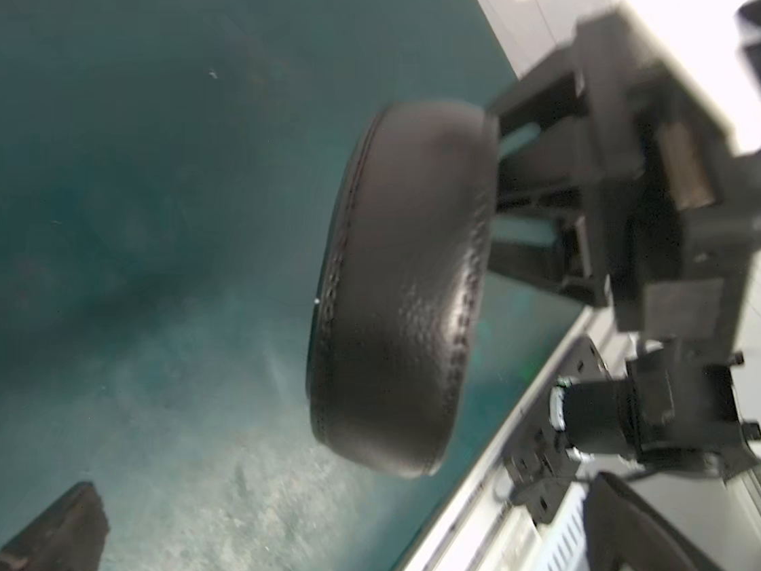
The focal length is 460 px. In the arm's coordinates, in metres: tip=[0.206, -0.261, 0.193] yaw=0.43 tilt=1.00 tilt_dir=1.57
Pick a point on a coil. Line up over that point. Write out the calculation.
Coil: at (401, 285)
Where the gripper would land: (137, 487)
Error right in the image ≈ 0.011 m
Error up in the image ≈ 0.046 m
Image right, in the arm's axes = (cos(yaw), sin(yaw)) = (cos(0.43), sin(0.43)) = (0.909, 0.417)
Image up, in the arm's axes = (-sin(yaw), cos(yaw)) = (-0.417, 0.909)
Move = error right × image right + error up × image up = 0.011 × (0.909, 0.417) + 0.046 × (-0.417, 0.909) = (-0.009, 0.046) m
Target = tip + move = (0.206, -0.261) + (-0.009, 0.046) = (0.197, -0.215) m
Distance to move = √((-0.009)² + 0.046²) = 0.047 m
Lined up before moving (within 0.02 m)? 0.047 ≥ 0.02, so no
